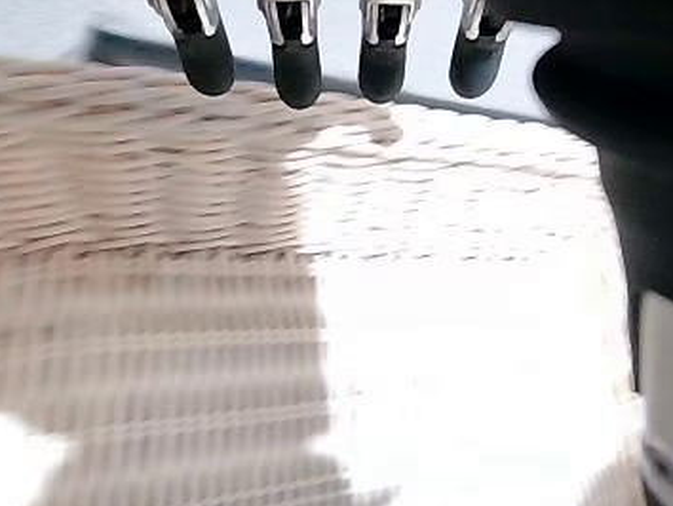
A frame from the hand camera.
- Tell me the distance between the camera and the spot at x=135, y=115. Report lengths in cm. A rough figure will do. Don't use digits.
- Sixteen centimetres
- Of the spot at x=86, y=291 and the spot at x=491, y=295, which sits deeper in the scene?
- The spot at x=491, y=295
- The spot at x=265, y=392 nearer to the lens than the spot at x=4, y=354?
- No
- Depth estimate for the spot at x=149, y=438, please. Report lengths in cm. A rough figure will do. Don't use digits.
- Twenty-one centimetres
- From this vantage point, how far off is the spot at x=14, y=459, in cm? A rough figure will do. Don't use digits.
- Nineteen centimetres
